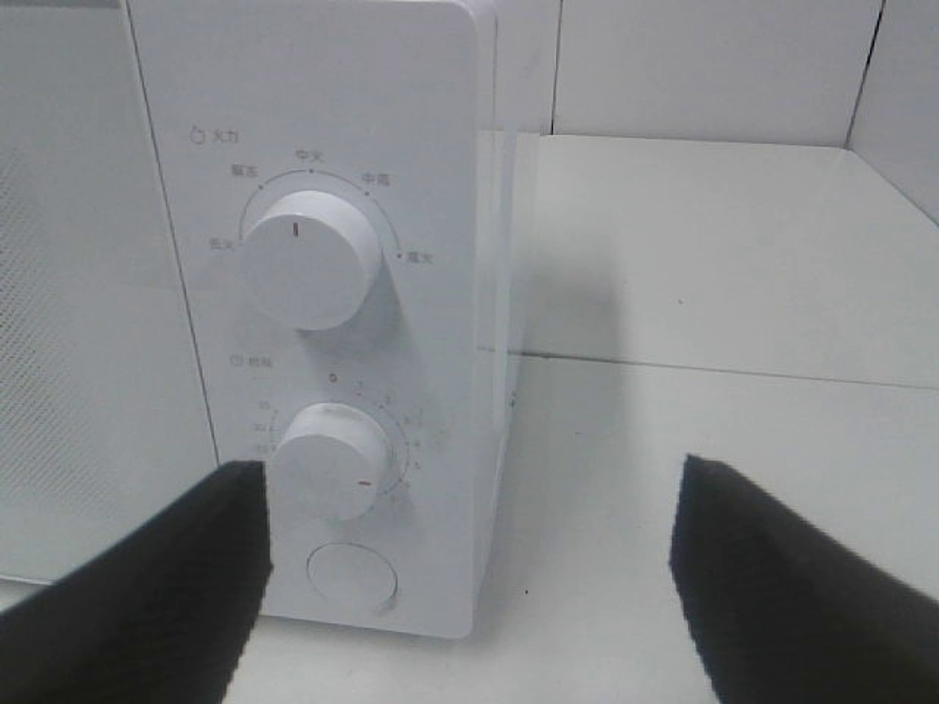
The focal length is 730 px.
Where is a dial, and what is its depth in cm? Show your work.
Position in the image: (330, 461)
Opposite edges: (304, 512), (360, 410)
Apparent span = sqrt((360 - 304)^2 + (512 - 410)^2) = 116 px
Real span: about 4.0 cm
Distance = focal length * real span / apparent span = 730 * 4.0 / 116 = 25.2 cm
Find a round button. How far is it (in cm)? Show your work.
Position in the image: (311, 253)
Opposite edges: (277, 318), (342, 198)
Apparent span = sqrt((342 - 277)^2 + (318 - 198)^2) = 136 px
Real span: about 4.0 cm
Distance = focal length * real span / apparent span = 730 * 4.0 / 136 = 21.5 cm
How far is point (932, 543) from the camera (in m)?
0.374
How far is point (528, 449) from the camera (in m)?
0.430
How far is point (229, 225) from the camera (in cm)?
22.0
